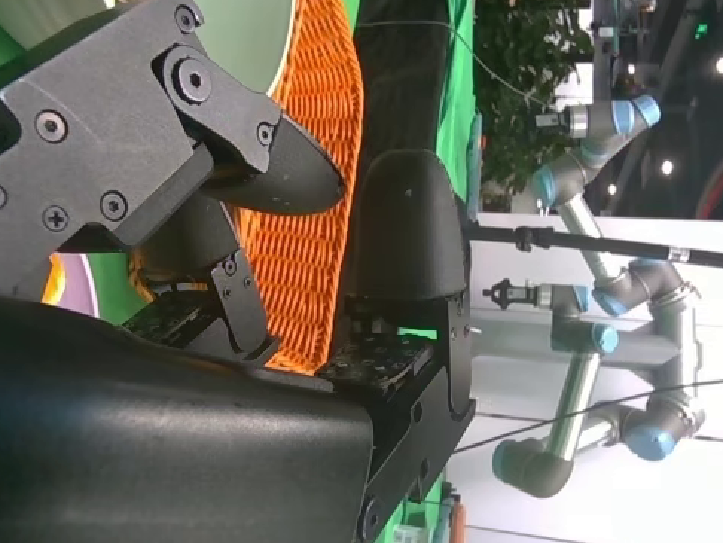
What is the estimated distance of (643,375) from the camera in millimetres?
1614

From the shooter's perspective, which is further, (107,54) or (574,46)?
(574,46)

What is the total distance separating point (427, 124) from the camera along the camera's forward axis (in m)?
1.07

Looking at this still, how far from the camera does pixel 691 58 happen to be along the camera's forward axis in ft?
15.65

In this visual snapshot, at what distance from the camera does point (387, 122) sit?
108.7 cm

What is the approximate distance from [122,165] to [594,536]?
76.69 inches

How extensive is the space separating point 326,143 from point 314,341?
18.6 cm

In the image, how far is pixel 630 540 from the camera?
5.511 feet

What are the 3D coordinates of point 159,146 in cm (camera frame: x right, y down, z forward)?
(-3.6, -2.2, 10.3)

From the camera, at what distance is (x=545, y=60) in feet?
14.59

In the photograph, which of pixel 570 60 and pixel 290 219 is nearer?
pixel 290 219

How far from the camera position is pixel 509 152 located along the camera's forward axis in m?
4.34

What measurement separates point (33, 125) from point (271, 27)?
10.67 inches

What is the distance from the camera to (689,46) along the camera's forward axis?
475.6cm

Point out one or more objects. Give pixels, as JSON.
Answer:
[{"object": "basket", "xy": [320, 145]}]

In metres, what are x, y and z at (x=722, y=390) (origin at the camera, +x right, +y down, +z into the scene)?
(1.107, 0.365, 1.723)

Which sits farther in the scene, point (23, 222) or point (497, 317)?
point (497, 317)

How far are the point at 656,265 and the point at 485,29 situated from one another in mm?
3394
